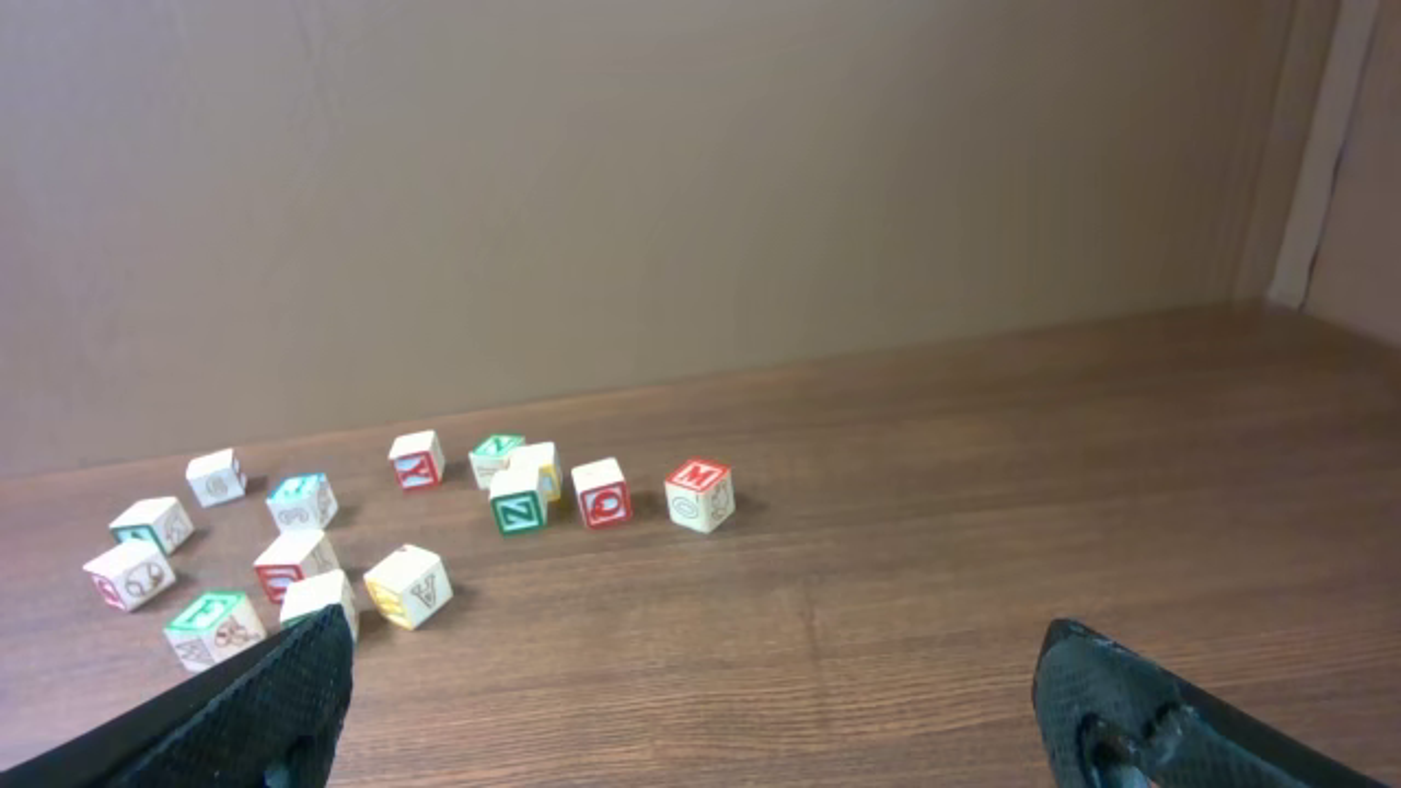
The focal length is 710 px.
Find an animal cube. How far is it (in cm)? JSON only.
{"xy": [406, 581], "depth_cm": 38.1}
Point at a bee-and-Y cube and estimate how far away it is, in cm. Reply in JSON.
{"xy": [298, 557], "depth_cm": 41.1}
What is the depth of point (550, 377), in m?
0.636
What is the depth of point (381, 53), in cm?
52.0
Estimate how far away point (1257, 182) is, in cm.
59.8
